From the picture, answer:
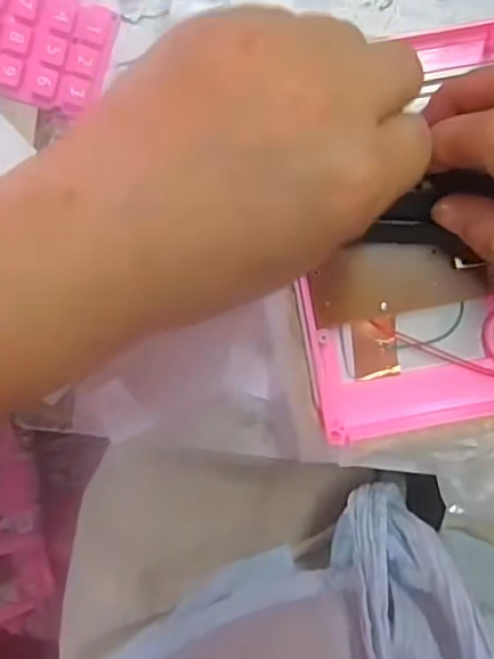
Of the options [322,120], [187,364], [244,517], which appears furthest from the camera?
[244,517]

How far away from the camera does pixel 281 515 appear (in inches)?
15.11

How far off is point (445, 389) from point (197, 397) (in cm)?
11.7

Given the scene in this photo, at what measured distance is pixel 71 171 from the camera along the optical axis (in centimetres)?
17.1

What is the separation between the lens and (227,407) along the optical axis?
1.062 feet

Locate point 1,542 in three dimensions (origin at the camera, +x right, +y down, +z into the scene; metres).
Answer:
(-0.337, 0.292, 0.961)

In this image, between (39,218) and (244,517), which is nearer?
(39,218)

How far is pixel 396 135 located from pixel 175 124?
0.198 feet

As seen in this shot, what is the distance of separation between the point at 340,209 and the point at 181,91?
5.0 cm

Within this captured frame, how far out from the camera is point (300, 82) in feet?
0.499

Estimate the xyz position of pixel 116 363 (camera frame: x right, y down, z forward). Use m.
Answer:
(-0.061, 0.016, 0.319)

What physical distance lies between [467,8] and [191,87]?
0.639 ft

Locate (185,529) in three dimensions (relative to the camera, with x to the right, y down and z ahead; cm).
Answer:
(-3.4, 11.1, 38.0)

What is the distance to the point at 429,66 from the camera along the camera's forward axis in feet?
0.887

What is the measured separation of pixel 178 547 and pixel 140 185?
0.266 metres

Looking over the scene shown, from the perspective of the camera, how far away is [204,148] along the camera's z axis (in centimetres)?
15.9

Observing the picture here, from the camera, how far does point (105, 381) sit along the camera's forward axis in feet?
1.048

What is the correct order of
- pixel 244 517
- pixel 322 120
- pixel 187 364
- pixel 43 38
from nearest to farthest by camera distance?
pixel 322 120
pixel 43 38
pixel 187 364
pixel 244 517

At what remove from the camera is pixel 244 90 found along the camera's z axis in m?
0.154

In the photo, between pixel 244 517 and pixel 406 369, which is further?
pixel 244 517

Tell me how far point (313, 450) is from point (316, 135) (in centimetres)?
16.7

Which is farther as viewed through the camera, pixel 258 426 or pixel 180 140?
pixel 258 426

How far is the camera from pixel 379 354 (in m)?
0.284
